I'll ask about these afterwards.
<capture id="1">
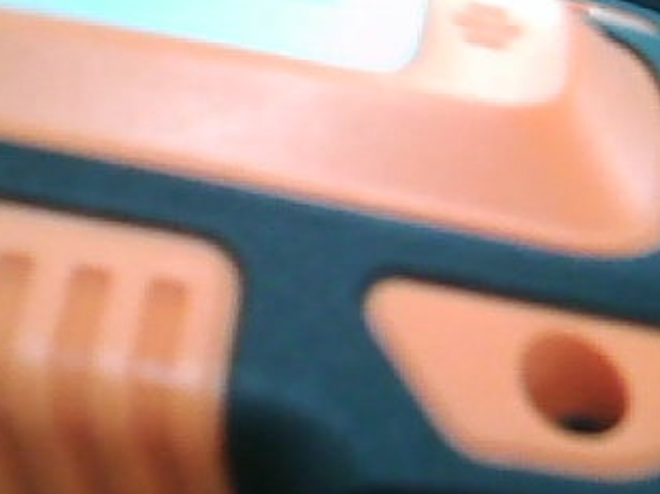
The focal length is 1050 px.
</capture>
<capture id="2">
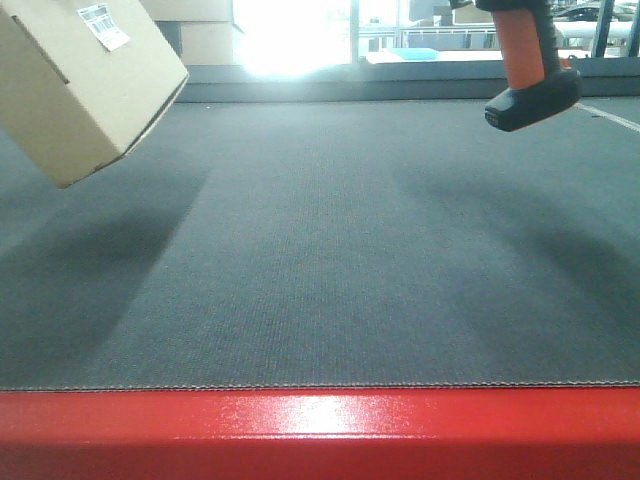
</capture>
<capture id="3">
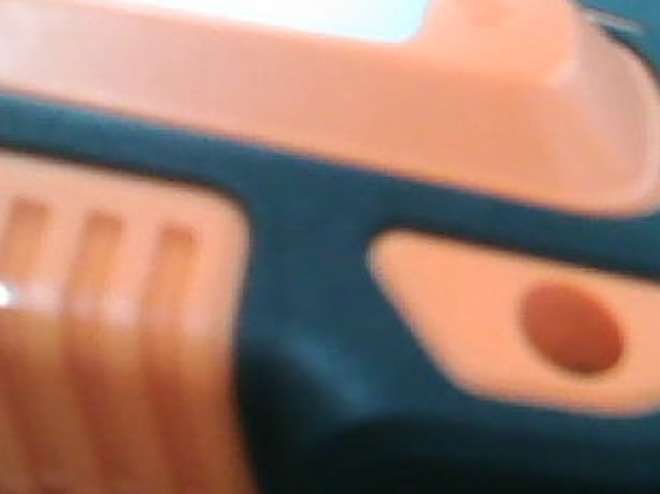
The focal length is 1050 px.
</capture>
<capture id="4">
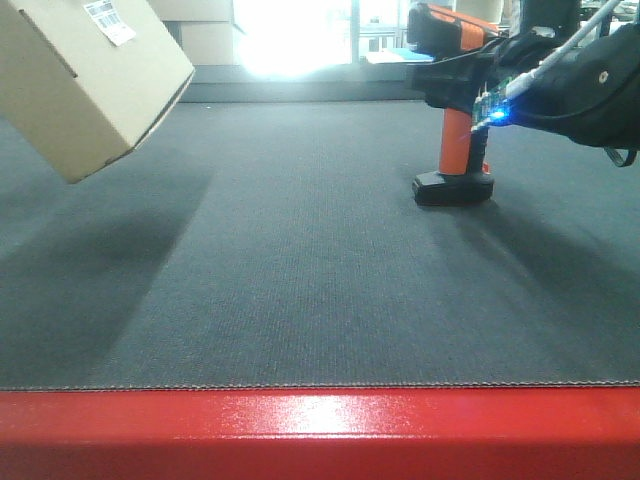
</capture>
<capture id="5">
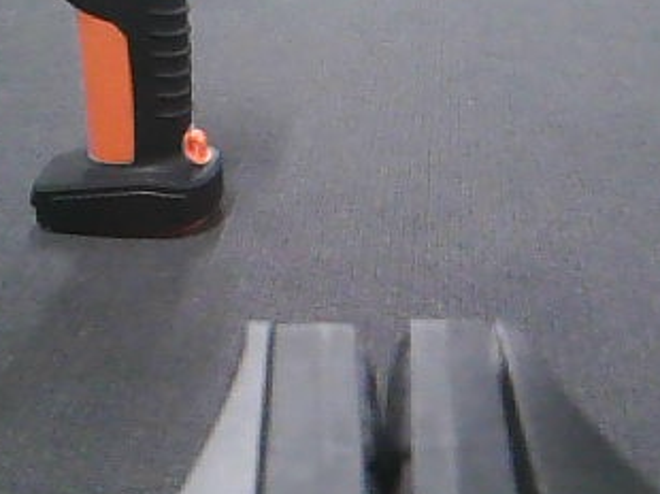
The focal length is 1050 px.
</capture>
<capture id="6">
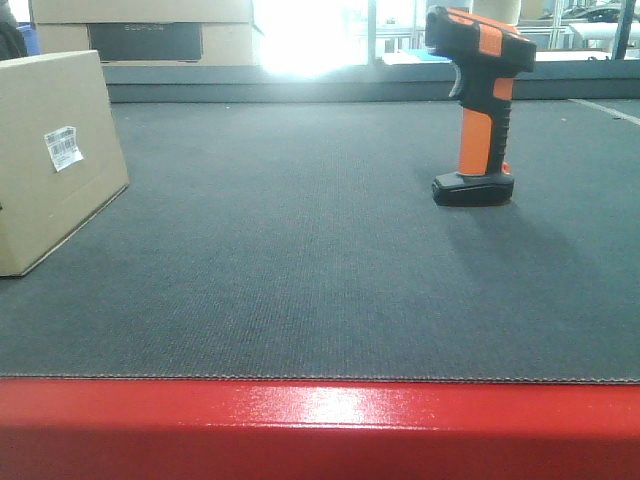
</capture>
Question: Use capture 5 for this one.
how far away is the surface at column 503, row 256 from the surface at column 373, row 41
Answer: 11 in.

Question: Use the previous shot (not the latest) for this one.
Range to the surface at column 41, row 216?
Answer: 18 in.

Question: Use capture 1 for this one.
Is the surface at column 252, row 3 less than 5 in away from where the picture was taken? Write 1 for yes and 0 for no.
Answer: 1

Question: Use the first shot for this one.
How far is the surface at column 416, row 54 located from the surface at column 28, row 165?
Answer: 1 in.

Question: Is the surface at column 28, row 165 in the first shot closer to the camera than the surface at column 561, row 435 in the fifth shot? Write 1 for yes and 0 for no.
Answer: 1

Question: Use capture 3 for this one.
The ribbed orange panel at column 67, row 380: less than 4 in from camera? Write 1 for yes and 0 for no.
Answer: 1

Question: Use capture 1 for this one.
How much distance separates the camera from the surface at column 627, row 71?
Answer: 3 in.

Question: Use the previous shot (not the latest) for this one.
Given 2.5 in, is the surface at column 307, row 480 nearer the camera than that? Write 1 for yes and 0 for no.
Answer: 0

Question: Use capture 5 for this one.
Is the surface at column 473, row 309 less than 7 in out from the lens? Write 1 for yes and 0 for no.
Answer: 0

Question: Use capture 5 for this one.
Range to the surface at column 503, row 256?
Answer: 17 in.

